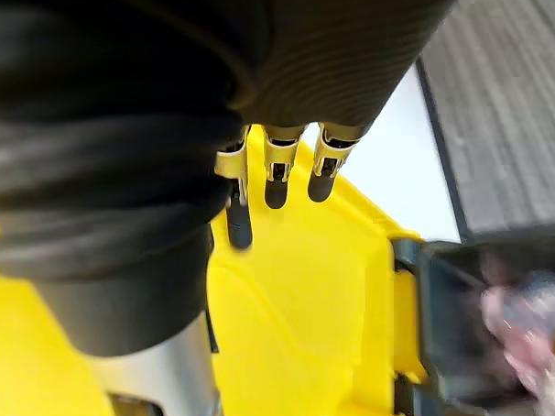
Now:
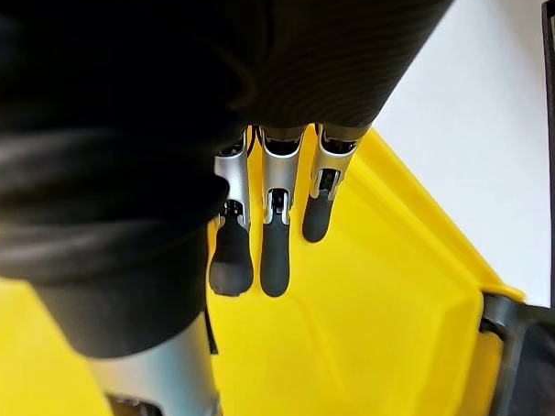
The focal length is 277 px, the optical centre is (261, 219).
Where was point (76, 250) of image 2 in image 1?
on the gripper
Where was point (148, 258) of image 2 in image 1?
on the gripper
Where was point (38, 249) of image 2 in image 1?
on the gripper
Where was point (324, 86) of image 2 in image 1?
on the gripper
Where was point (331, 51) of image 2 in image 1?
on the gripper
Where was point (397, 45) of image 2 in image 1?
on the gripper
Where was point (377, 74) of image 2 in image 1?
on the gripper
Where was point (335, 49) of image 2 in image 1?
on the gripper
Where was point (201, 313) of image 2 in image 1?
on the gripper
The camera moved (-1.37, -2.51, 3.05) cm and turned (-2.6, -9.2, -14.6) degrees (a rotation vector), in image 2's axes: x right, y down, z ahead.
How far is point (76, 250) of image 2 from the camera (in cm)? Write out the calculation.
In image 1: it moves with the camera, so can't triangulate
Estimated depth: about 4.5 cm
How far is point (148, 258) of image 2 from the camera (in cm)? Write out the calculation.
In image 1: it moves with the camera, so can't triangulate
Estimated depth: about 5.0 cm
